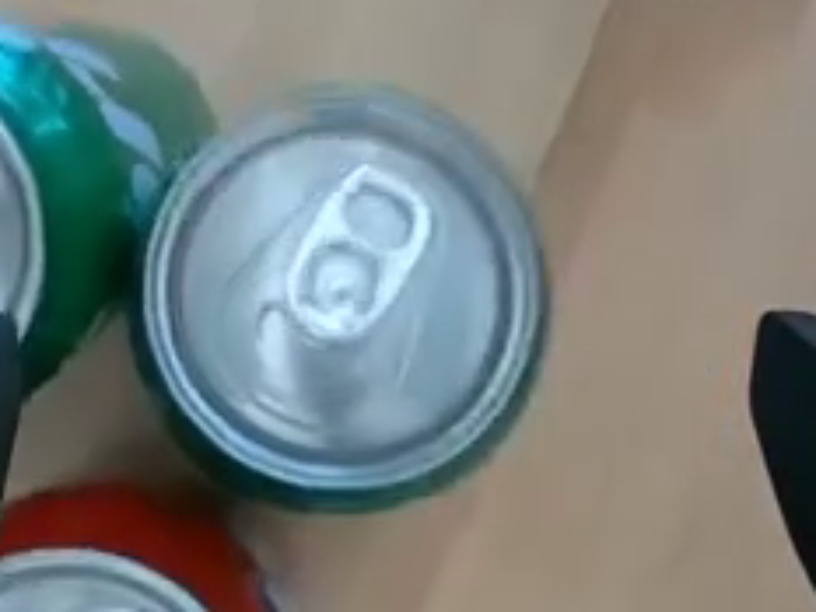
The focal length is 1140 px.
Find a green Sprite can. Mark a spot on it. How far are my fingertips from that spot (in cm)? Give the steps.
Where the fingertips would meet: at (371, 359), depth ≈ 11.0 cm
Green Sprite can: at (344, 295), depth ≈ 15.7 cm
Forward = object depth − fingertip depth = 15.7 − 11.0 = 4.7 cm
Right of the fingertips ≈ 0.1 cm
Down from the fingertips ≈ -0.1 cm
Straight-line distance = √(forward² + right² + down²) = √(4.7² + 0.1² + (-0.1)²) = 4.7 cm
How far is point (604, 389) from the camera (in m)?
0.416
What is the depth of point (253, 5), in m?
0.296
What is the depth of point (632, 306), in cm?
42.1
